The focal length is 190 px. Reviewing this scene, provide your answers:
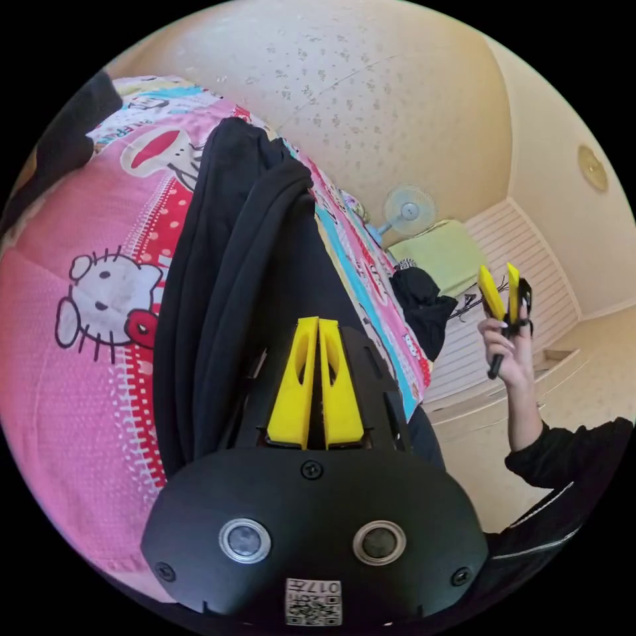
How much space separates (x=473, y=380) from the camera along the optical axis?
6.819 ft

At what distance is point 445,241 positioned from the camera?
2.001 meters

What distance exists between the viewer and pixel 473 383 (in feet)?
6.808

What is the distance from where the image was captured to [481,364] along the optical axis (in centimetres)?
200.4

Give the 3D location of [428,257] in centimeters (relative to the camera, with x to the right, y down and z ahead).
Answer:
(138.3, -87.7, 209.9)

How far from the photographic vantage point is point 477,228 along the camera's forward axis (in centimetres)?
199.1

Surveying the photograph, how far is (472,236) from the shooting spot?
74.17 inches

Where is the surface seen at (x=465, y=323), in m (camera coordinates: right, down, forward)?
(1.977, -0.026, 2.125)

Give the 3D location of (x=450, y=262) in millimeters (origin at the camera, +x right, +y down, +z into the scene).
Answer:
(1626, -789, 1958)

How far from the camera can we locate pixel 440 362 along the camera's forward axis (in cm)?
234.3

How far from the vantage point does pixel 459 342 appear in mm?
2185

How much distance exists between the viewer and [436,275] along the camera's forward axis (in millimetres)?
2036
